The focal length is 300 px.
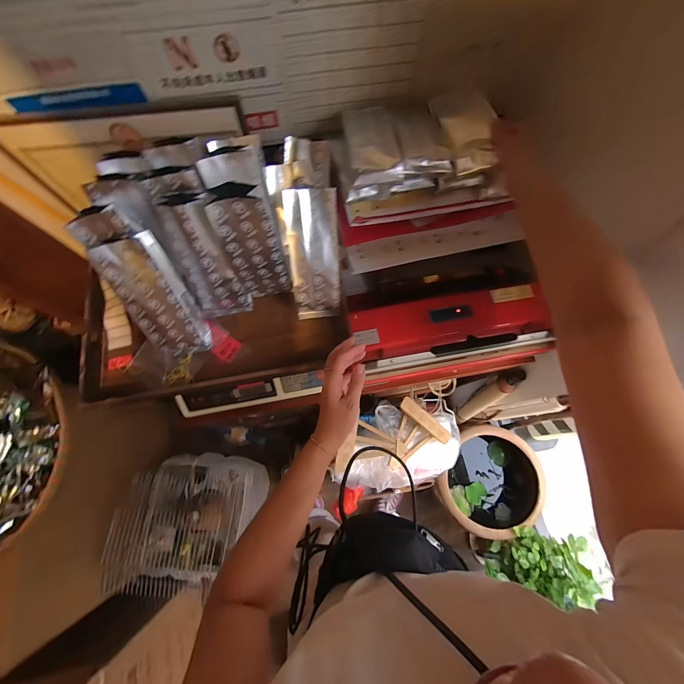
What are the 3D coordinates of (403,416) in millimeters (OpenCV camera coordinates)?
(166, 201, 807)

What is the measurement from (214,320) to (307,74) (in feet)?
1.482

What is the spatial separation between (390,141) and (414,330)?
396 mm

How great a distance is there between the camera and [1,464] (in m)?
0.622

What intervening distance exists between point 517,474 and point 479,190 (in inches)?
38.90

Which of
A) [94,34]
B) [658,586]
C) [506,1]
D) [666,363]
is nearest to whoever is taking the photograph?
[658,586]

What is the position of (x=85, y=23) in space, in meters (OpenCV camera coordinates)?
(-0.358, -0.444, 0.417)

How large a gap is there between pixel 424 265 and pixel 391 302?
0.110m

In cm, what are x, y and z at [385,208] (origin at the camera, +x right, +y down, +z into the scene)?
(8.0, -24.3, 54.5)

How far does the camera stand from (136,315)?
457mm

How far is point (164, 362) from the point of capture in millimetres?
533

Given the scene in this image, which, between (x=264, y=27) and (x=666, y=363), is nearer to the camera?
(x=666, y=363)

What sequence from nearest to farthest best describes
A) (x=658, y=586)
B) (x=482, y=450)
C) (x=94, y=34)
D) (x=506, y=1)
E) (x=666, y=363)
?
1. (x=658, y=586)
2. (x=666, y=363)
3. (x=94, y=34)
4. (x=506, y=1)
5. (x=482, y=450)

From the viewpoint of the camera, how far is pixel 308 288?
1.688ft

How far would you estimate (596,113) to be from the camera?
0.607m

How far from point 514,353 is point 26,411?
3.417 feet

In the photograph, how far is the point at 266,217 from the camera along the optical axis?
1.332ft

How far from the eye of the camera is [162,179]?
0.418 metres

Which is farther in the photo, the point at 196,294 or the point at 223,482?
the point at 223,482

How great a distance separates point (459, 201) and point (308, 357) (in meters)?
0.393

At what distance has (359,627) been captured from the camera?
0.238 meters

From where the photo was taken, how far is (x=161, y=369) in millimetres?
531

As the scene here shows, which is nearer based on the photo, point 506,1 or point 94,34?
point 94,34
